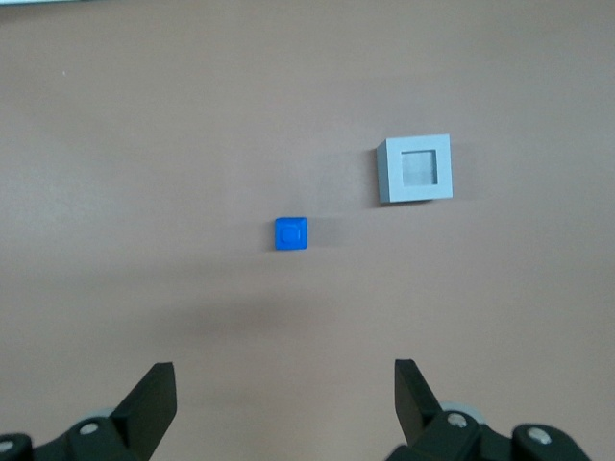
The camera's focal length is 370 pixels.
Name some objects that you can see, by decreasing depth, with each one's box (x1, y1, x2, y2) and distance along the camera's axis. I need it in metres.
light blue square block: [377, 134, 453, 204], 0.535 m
blue cube: [275, 217, 308, 251], 0.532 m

